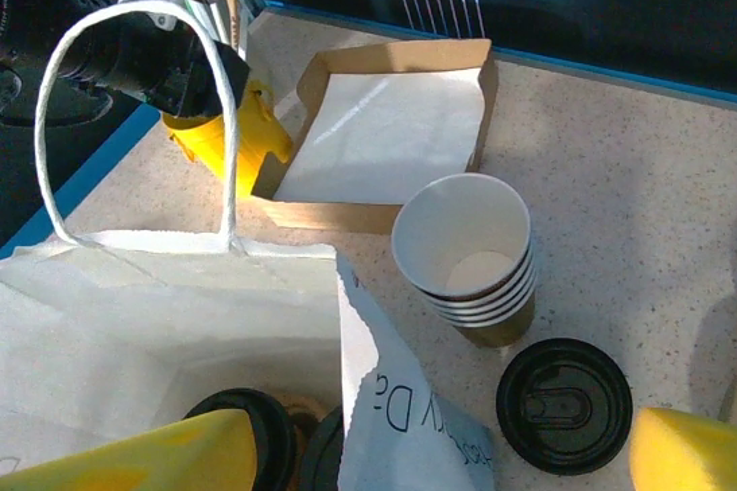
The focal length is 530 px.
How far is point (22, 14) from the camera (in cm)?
29.5
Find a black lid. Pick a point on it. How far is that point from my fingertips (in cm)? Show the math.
Where the fingertips would meet: at (440, 436), depth ~ 9.3 cm
Black lid: at (563, 396), depth ~ 37.2 cm
Ahead = object depth - fingertip depth = 37.2 - 9.3 = 27.9 cm
Right of the fingertips ~ 9.1 cm
Down from the fingertips ~ 7.5 cm
Total distance = sqrt(ahead**2 + right**2 + down**2) = sqrt(27.9**2 + 9.1**2 + 7.5**2) = 30.3 cm
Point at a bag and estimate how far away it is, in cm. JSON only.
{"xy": [127, 326], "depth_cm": 31.1}
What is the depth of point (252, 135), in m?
0.54
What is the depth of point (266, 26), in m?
0.78
